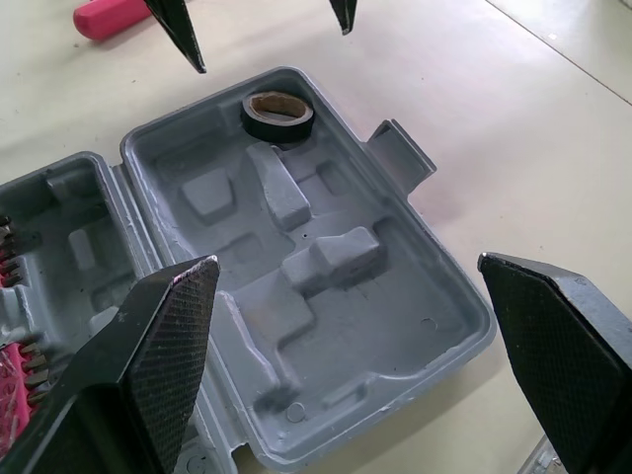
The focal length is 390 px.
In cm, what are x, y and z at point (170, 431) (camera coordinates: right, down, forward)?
(-2.6, 3.4, 6.8)

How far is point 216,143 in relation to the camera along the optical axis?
23.8cm

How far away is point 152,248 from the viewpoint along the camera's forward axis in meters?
0.195

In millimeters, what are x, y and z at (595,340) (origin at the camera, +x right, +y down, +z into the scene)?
(44, 16, 61)

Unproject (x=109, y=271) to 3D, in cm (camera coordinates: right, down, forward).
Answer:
(-10.6, 1.6, 19.9)

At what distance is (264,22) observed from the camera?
0.951 feet

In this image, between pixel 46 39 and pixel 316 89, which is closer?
pixel 316 89

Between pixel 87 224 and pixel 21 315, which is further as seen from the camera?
pixel 87 224

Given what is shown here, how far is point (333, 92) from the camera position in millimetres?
256

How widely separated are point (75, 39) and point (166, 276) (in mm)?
305

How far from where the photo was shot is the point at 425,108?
249 millimetres

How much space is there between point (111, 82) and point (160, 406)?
0.274m

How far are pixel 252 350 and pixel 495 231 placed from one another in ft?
0.458

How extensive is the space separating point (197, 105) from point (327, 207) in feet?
0.331

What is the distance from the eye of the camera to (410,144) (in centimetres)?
19.9

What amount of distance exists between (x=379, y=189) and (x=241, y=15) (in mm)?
192

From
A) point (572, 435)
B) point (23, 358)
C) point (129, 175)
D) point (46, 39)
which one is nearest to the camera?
point (572, 435)

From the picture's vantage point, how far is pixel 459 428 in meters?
0.167

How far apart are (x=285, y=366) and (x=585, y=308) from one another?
0.135m

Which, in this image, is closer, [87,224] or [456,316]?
[456,316]

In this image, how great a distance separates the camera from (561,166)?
0.741 feet

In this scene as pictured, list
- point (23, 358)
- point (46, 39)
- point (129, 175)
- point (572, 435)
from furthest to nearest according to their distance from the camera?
point (46, 39) > point (129, 175) > point (23, 358) > point (572, 435)

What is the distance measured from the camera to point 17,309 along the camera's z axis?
0.615 feet
